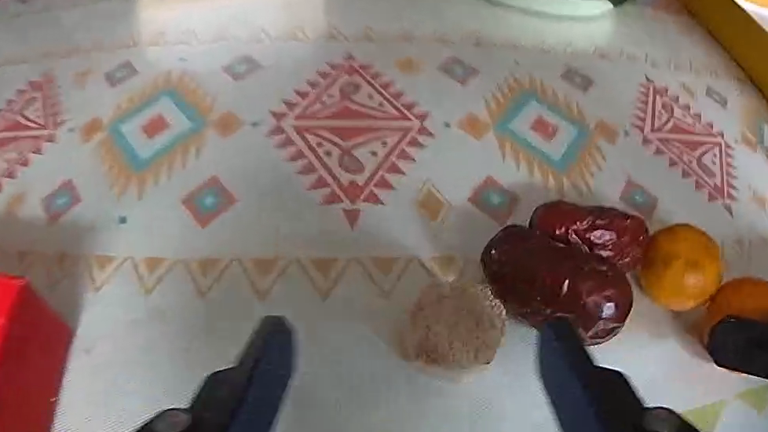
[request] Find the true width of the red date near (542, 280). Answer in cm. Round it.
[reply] Around 3 centimeters, I'd say.
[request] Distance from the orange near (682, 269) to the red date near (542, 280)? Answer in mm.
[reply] Close to 58 millimeters.
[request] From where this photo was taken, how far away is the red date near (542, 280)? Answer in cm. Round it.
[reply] Estimated at 14 centimeters.
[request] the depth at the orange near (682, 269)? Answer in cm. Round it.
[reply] The depth is 15 centimeters.
